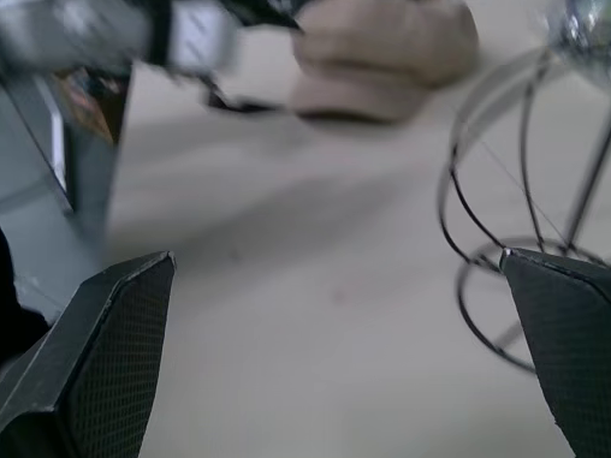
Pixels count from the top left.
distance camera the point at [114, 454]
A) 0.066 m
B) 0.034 m
C) 0.126 m
=> A
distance camera the point at [379, 83]
A) 1.145 m
B) 0.543 m
C) 0.788 m
D) 1.663 m
=> B
Tell me the depth offset from the point at [553, 280] to the point at [316, 301].
A) 0.271 m
B) 0.533 m
=> A
What's the camera depth reading for the cap located at [384, 51]?
A) 1.048 m
B) 0.520 m
C) 2.112 m
=> B
Next: the point at [148, 374] or the point at [473, 244], which is closer to the camera?
A) the point at [473, 244]
B) the point at [148, 374]
=> B
Estimate the camera's range to the point at [318, 263].
A) 0.385 m
B) 0.183 m
C) 0.812 m
D) 0.087 m
=> A
